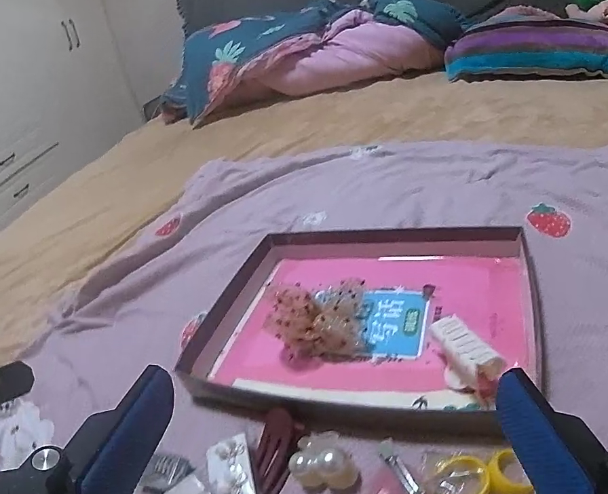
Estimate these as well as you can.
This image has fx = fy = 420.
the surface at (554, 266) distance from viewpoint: 14.8 in
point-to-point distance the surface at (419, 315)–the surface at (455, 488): 7.3 in
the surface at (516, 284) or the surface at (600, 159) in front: the surface at (516, 284)
